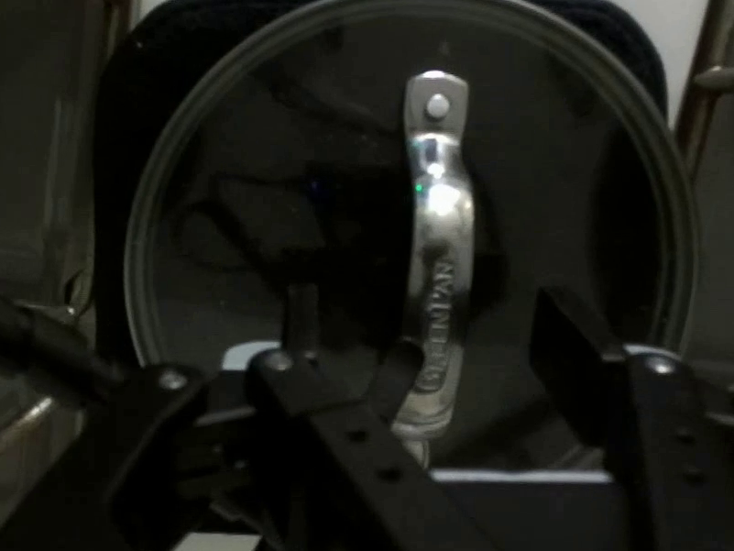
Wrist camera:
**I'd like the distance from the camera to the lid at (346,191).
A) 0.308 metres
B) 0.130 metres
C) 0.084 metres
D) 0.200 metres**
D

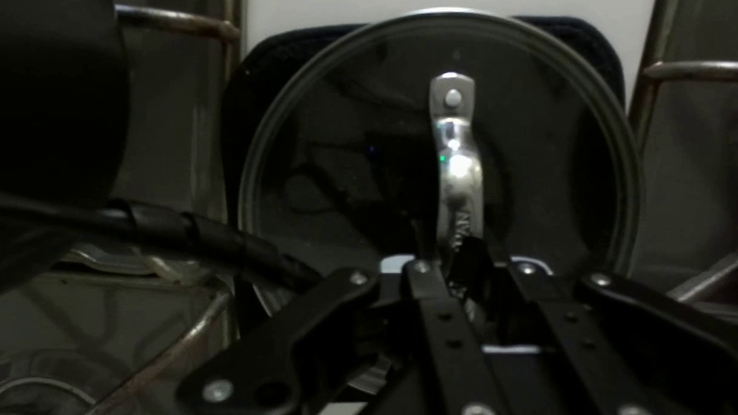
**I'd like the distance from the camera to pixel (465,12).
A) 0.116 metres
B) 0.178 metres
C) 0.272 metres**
B

